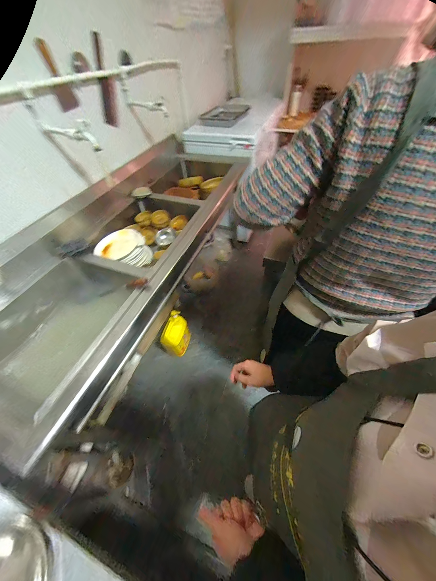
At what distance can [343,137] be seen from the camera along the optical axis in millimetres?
317

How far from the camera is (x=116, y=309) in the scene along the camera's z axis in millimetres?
1027

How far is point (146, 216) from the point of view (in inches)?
48.04

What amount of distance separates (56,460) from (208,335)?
1014 mm

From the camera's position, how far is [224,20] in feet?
5.23

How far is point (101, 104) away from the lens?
99.2cm

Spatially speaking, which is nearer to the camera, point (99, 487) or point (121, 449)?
point (99, 487)

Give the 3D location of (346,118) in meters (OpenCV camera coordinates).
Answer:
(0.195, -0.262, 0.312)

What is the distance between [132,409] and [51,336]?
0.62 meters

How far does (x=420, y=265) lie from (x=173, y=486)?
1.38m

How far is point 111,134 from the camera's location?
42.89 inches

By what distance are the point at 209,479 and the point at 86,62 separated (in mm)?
1994

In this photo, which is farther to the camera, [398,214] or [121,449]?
[121,449]

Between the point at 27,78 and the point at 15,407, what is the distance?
3.572 feet

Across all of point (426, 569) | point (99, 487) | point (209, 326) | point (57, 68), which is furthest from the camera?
point (209, 326)

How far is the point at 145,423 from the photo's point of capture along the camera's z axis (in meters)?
1.19

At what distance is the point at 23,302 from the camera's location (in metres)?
0.86

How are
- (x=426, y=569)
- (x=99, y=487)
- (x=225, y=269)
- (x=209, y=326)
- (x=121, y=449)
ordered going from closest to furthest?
(x=426, y=569), (x=99, y=487), (x=121, y=449), (x=209, y=326), (x=225, y=269)

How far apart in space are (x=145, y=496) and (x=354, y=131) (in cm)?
151.9

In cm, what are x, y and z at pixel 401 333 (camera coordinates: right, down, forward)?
(20.4, 4.8, 22.8)

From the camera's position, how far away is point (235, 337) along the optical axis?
1590 mm

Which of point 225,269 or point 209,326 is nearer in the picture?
point 209,326

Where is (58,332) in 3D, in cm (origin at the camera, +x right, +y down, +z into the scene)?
(-71.4, 18.7, 91.7)
